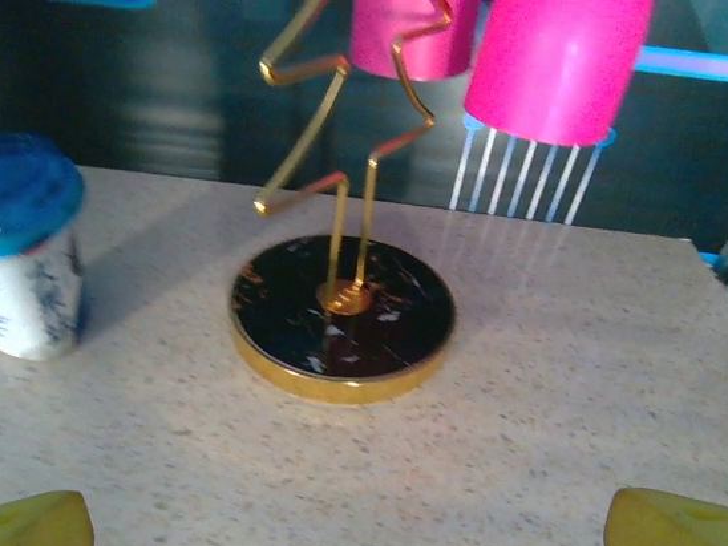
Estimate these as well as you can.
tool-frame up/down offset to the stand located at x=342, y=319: down by 0.08 m
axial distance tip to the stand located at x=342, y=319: 0.24 m
